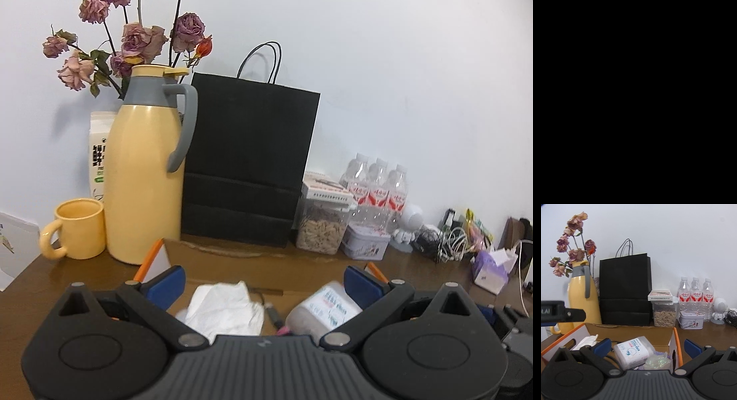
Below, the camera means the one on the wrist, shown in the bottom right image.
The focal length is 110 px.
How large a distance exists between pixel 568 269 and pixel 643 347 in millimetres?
556

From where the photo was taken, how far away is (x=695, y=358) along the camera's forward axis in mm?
62

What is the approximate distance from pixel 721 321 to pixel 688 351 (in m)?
0.520

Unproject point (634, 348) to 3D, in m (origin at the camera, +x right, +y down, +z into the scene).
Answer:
(-0.012, 0.104, 0.236)

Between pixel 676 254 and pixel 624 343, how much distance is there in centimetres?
49.1

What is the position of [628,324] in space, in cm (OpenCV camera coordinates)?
(-4.9, 10.7, 52.7)

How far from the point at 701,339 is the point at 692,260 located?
15.43 inches

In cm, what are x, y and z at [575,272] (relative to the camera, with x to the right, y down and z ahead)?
(-27.1, -13.2, 41.0)

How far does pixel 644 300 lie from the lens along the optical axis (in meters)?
0.487

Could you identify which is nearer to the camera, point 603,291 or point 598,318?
point 598,318

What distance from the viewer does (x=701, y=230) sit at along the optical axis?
0.450 m

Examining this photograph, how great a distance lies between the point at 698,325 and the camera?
1.415 ft

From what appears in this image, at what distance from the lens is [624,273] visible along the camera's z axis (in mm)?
497

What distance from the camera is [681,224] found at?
1.547 feet

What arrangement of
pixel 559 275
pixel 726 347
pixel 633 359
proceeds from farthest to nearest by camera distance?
pixel 559 275 → pixel 726 347 → pixel 633 359

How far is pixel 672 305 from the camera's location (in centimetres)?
45.1

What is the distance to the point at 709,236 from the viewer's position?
445 mm

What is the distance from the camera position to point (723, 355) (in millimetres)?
60

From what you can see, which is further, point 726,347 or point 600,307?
point 600,307

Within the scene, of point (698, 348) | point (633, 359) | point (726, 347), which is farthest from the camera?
point (726, 347)

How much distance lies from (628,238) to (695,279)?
42.4cm

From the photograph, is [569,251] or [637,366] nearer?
[637,366]

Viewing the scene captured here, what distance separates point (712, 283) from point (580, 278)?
632 millimetres
